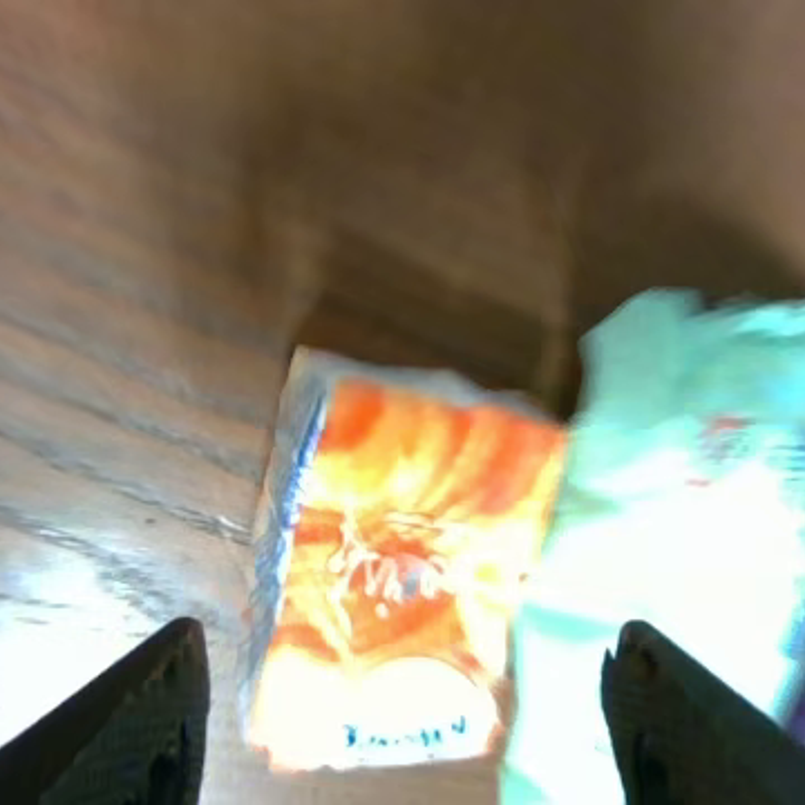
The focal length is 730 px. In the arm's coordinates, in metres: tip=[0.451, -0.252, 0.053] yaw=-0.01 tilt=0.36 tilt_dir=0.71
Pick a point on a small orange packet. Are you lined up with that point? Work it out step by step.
Small orange packet: pixel (414, 461)
Spot straight below the gripper: (350, 566)
Offset right in the image ≈ 0.011 m
Offset up in the image ≈ 0.017 m
Image right, in the arm's axes = (cos(yaw), sin(yaw)) = (cos(-0.01), sin(-0.01)) = (1.000, -0.010)
Image up, in the arm's axes = (-sin(yaw), cos(yaw)) = (0.010, 1.000)
Move = offset right × image right + offset up × image up = 0.011 × (1.000, -0.010) + 0.017 × (0.010, 1.000) = (0.011, 0.017) m
Goal = tip + move = (0.451, -0.252) + (0.011, 0.017) = (0.462, -0.235) m
Distance to move = √(0.011² + 0.017²) = 0.02025 m
Lined up (within 0.02 m)? 0.02025 ≥ 0.02, so no
